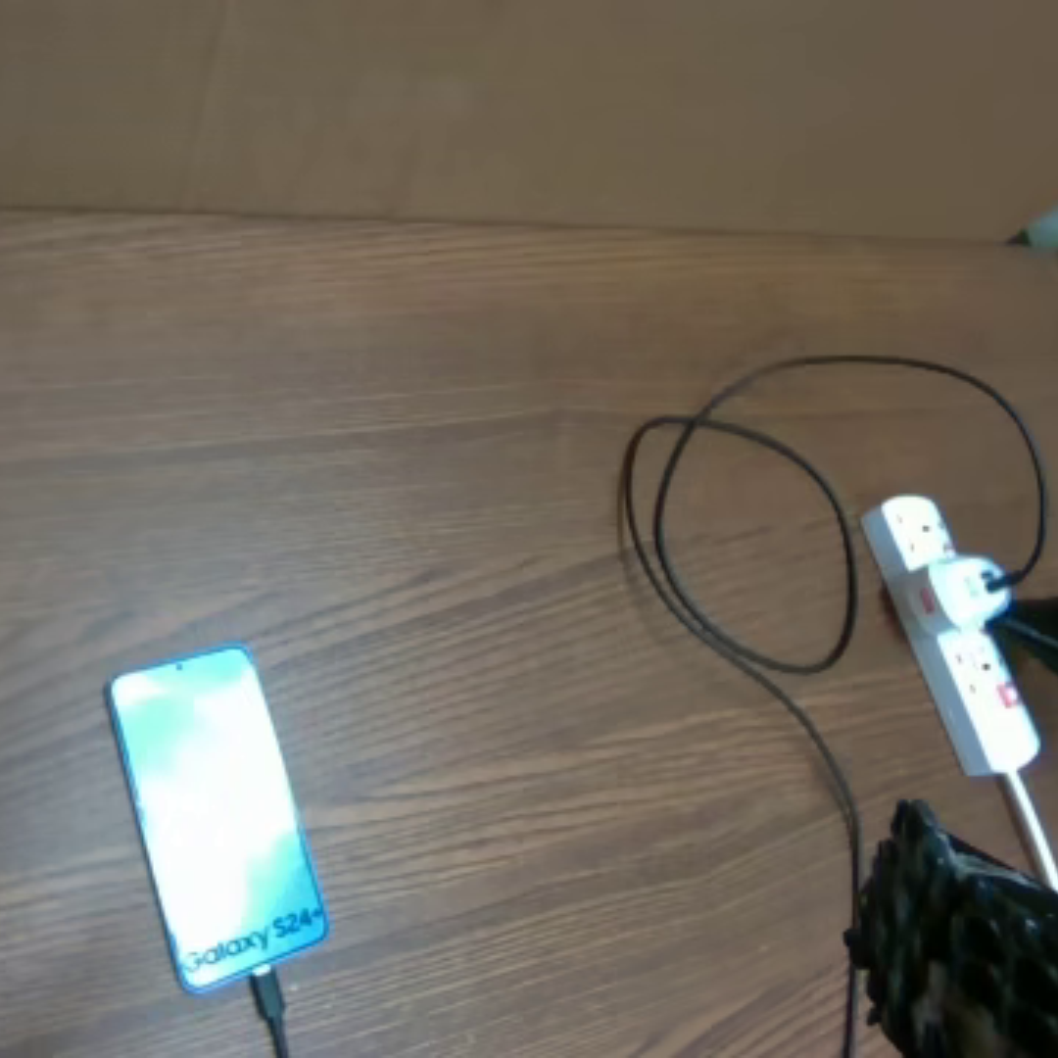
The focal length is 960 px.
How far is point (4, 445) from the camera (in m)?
0.516
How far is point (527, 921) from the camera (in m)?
0.525
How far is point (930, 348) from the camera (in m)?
0.846
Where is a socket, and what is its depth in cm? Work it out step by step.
Location: (909, 539)
Opposite edges: (909, 498), (1018, 764)
Size in the image = √((1018 − 909)² + (764 − 498)²) = 287 px
True size ≈ 20.3 cm
Distance = focal length × true size / size in the image = 960 × 20.3 / 287 = 67.9 cm
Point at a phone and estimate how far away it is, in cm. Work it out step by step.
Location: (216, 812)
Opposite edges: (171, 663), (258, 965)
Size in the image = √((258 − 171)² + (965 − 663)²) = 314 px
True size ≈ 15.5 cm
Distance = focal length × true size / size in the image = 960 × 15.5 / 314 = 47.4 cm
